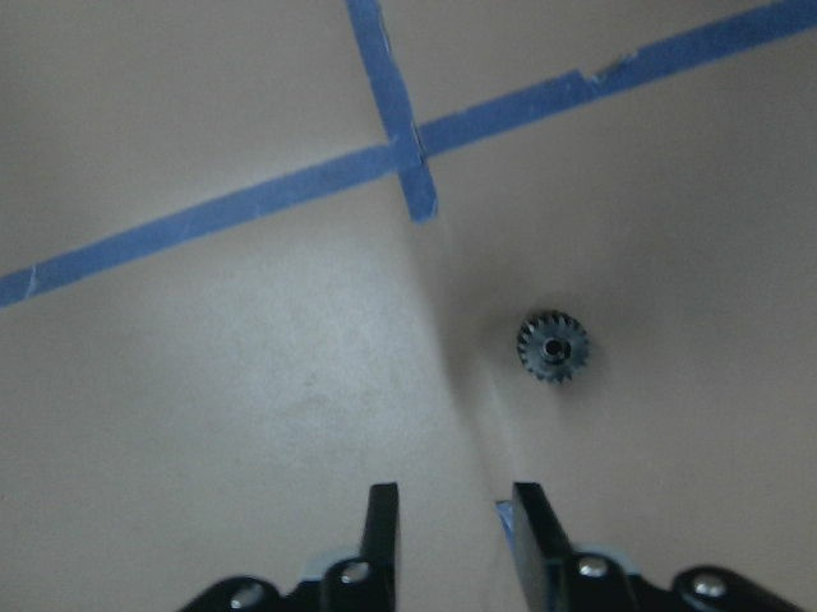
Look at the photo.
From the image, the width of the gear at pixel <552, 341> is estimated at 0.022 metres.
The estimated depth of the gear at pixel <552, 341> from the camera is 0.189 metres.
